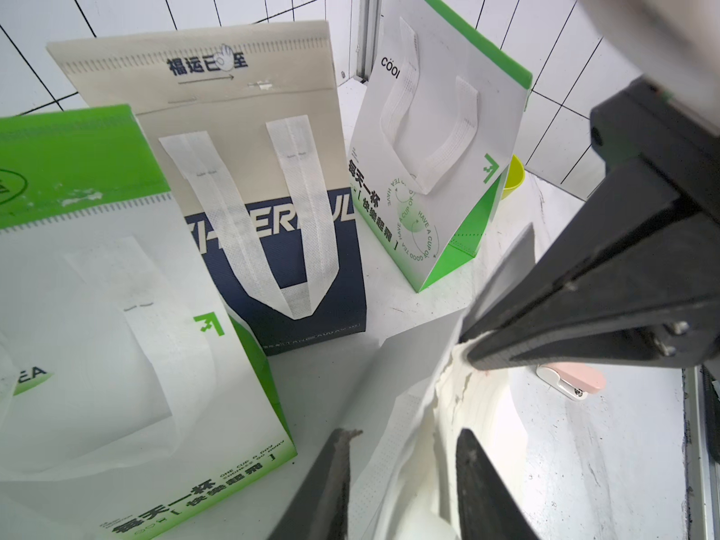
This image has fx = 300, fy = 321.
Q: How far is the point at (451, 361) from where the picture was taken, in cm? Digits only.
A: 11.6
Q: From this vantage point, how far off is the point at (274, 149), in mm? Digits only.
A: 203
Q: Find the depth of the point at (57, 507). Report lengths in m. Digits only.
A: 0.180
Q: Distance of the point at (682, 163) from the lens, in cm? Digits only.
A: 7.4
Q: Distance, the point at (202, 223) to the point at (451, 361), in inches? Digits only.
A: 7.3
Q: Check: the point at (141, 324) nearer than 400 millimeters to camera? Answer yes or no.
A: yes
